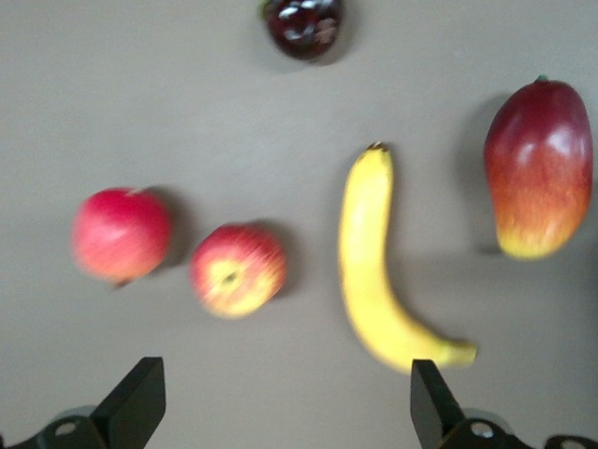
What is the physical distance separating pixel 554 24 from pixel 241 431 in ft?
1.455

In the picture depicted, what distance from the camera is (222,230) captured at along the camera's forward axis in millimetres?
326

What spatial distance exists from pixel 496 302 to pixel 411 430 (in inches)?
5.53

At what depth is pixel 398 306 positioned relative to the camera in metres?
0.358

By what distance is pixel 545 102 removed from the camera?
25.8cm

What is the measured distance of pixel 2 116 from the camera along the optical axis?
0.427m

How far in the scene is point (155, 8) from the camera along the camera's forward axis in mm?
369

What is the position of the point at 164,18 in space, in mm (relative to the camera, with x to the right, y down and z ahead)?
(-118, -180, 369)

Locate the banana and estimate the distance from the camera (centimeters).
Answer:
(364, 267), 32.3 centimeters

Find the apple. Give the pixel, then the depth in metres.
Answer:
[237, 269], 0.319 metres

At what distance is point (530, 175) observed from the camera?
26.2cm

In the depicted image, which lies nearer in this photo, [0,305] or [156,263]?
[156,263]

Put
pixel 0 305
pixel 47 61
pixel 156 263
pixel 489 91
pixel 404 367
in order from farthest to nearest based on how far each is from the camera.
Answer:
pixel 0 305 > pixel 47 61 > pixel 156 263 > pixel 404 367 > pixel 489 91

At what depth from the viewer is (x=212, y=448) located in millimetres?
429

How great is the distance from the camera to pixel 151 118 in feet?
1.269

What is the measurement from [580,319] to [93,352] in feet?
1.509

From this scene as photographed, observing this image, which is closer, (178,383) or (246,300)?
(246,300)

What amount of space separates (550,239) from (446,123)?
0.379 ft

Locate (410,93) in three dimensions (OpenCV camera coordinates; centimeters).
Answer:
(8.8, -10.4, 32.8)
